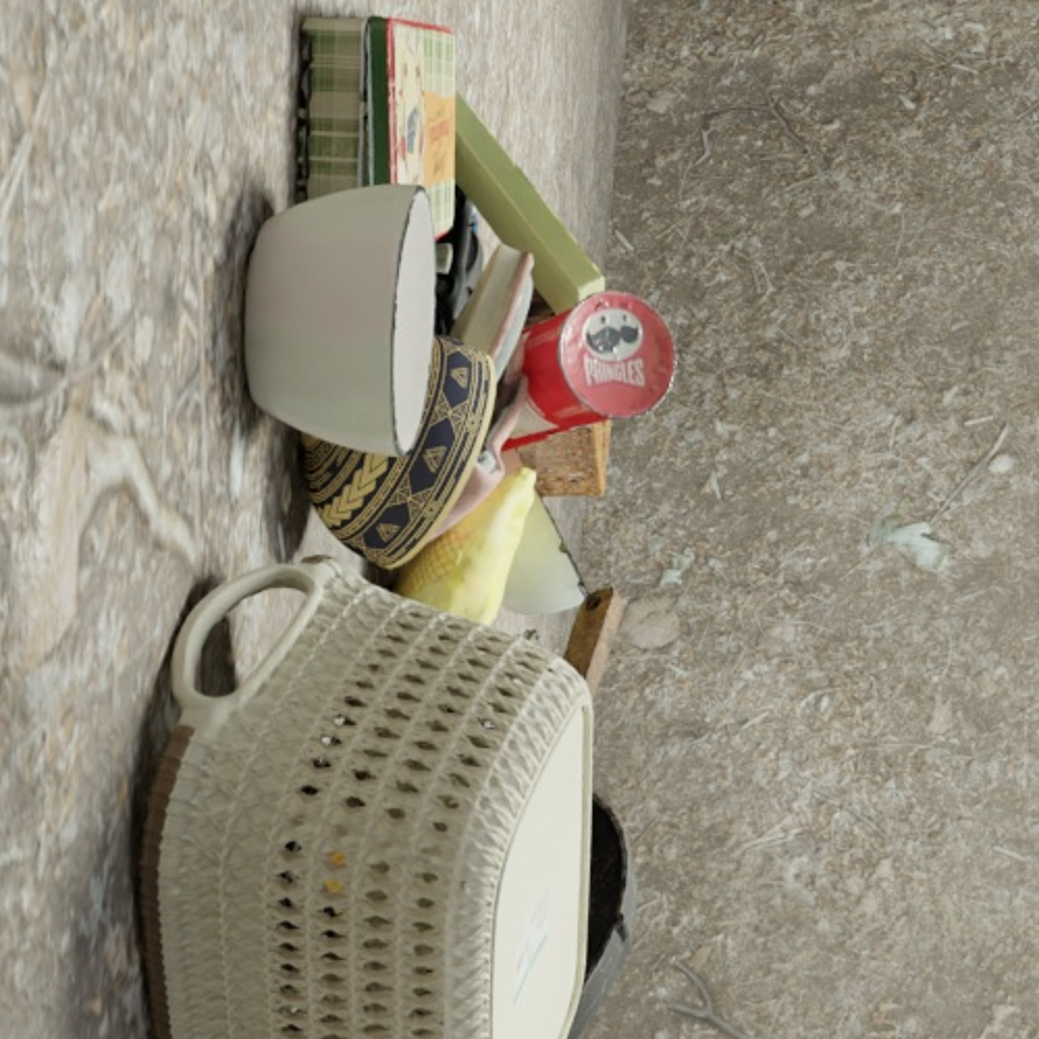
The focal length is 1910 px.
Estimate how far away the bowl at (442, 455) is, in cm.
89.5
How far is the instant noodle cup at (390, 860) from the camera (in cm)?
95.8
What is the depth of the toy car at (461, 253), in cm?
129.2
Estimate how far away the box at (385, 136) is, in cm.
94.2
